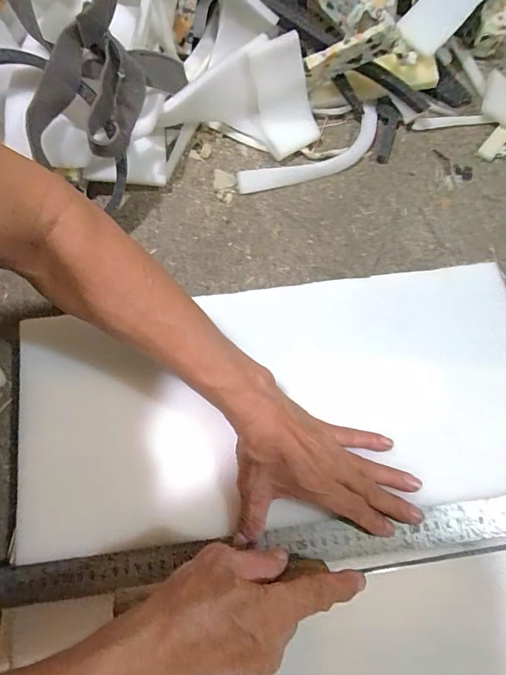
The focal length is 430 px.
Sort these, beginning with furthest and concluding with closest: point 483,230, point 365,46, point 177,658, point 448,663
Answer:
point 483,230 > point 365,46 > point 448,663 > point 177,658

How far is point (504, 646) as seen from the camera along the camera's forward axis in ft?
1.24

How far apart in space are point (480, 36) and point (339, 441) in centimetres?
58.5

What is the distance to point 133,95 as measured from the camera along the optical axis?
0.42 m

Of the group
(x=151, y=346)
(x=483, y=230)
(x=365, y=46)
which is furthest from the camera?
(x=483, y=230)

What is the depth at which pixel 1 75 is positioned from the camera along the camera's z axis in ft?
1.37

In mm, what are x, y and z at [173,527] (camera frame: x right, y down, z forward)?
(-71, 162, 380)

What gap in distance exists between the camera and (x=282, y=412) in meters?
0.37

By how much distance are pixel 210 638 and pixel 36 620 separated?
0.18 m

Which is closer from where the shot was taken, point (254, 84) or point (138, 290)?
point (138, 290)

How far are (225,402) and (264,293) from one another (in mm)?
155

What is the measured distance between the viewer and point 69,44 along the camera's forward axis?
1.273 feet

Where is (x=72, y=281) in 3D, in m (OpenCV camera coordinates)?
(-0.125, -0.040, 0.284)

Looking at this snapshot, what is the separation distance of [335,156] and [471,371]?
29.3 cm

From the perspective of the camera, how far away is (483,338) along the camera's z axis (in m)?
0.46

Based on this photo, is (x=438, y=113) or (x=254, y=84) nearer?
(x=254, y=84)

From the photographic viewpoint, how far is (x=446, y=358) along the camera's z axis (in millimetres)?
458

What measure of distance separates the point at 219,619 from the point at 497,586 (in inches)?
10.01

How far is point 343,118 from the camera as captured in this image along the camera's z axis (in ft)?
1.82

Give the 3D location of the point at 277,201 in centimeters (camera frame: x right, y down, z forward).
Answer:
(2.8, -17.0, 51.7)

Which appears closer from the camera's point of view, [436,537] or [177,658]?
[177,658]

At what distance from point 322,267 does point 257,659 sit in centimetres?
36.2

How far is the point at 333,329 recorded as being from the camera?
0.46 m
